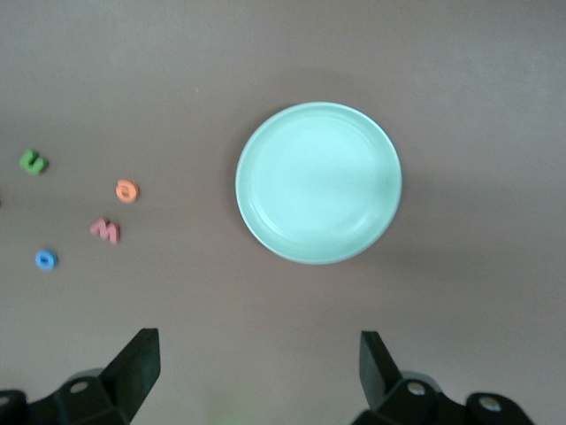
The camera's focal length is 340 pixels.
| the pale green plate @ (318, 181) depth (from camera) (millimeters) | 430 |
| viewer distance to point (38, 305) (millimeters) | 493 |
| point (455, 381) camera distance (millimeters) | 545 |
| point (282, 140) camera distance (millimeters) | 411 |
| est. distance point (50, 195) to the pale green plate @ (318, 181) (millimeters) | 345 |
